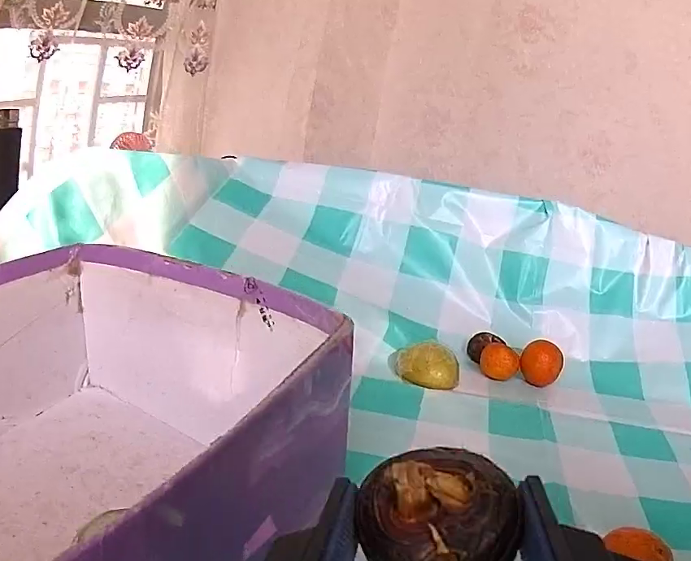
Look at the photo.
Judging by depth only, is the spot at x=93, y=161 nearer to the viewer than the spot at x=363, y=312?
Yep
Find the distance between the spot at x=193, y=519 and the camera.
128 millimetres
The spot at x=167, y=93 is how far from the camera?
1220 millimetres
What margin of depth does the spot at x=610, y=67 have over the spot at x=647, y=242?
307 millimetres
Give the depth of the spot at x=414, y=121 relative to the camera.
1098 millimetres
